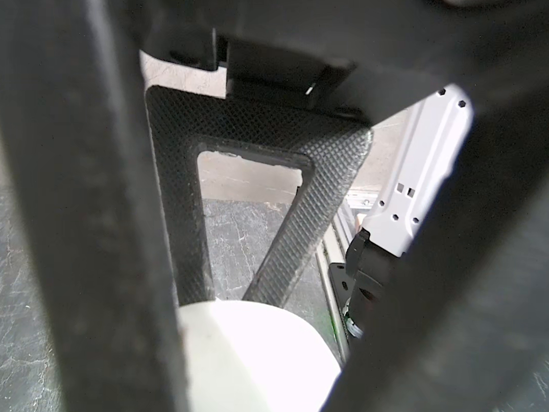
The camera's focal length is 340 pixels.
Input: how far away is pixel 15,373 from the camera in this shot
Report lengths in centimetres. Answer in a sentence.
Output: Measured from the camera, pixel 15,373 is 37.0 cm away.
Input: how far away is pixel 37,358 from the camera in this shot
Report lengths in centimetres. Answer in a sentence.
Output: Measured from the camera, pixel 37,358 is 38.7 cm away.
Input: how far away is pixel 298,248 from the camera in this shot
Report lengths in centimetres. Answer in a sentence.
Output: Measured from the camera, pixel 298,248 is 10.5 cm away.
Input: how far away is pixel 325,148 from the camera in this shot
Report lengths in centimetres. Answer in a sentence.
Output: Measured from the camera, pixel 325,148 is 10.6 cm away.
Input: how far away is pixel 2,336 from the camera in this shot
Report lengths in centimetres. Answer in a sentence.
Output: Measured from the camera, pixel 2,336 is 39.8 cm away.
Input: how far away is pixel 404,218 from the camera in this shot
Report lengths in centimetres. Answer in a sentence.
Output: Measured from the camera, pixel 404,218 is 35.6 cm away.
